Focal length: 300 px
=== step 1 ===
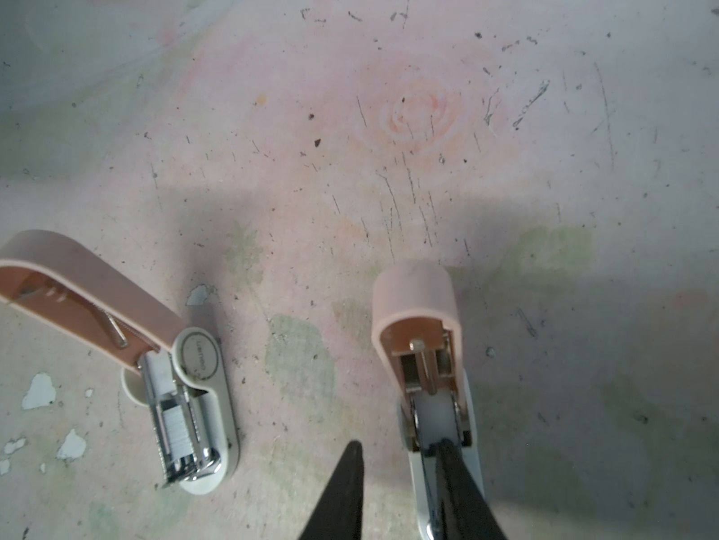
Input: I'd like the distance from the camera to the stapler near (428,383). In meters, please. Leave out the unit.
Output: 0.100
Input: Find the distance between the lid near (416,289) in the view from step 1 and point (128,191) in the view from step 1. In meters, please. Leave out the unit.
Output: 0.194
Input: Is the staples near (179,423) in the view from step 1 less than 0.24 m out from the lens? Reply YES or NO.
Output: YES
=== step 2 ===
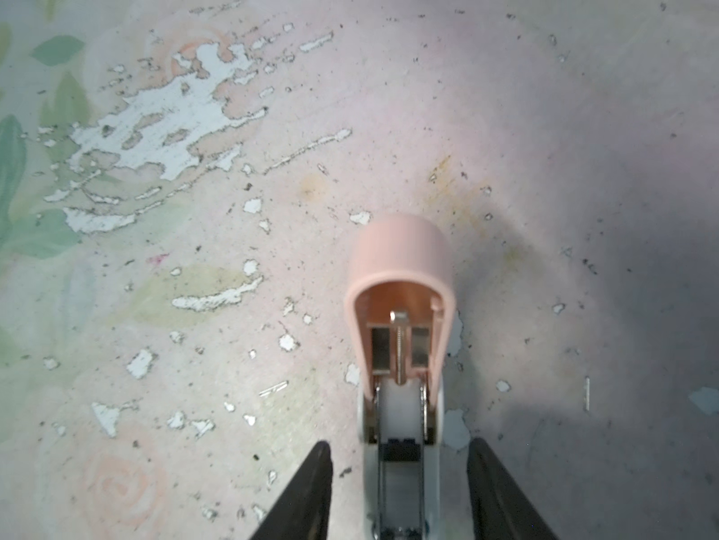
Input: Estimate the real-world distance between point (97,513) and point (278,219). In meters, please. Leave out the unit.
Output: 0.131
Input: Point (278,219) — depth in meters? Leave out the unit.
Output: 0.136
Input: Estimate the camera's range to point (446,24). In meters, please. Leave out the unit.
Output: 0.137
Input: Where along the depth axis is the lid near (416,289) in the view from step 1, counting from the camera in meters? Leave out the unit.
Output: 0.069
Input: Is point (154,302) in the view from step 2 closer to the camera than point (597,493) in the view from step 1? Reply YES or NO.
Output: NO
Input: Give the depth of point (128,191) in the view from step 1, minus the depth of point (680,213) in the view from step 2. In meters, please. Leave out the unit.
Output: 0.087
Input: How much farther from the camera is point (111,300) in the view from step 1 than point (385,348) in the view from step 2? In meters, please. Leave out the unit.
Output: 0.031
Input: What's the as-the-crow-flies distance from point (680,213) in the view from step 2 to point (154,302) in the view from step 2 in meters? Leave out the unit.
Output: 0.218
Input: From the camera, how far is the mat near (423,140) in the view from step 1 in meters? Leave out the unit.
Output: 0.150
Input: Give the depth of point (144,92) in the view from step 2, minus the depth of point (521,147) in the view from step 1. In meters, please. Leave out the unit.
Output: 0.023
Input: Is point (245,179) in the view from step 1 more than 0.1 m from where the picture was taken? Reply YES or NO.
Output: YES
